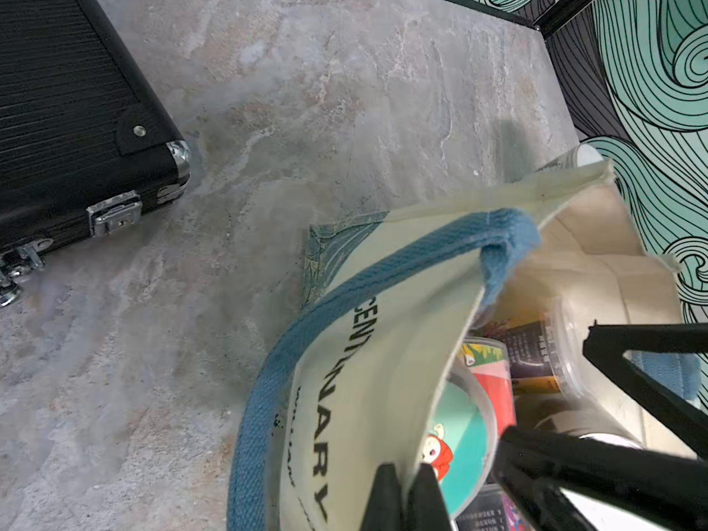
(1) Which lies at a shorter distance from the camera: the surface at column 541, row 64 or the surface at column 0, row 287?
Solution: The surface at column 0, row 287.
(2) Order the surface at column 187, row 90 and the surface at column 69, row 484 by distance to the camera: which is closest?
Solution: The surface at column 69, row 484.
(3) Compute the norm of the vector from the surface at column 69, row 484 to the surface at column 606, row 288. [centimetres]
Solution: 35.0 cm.
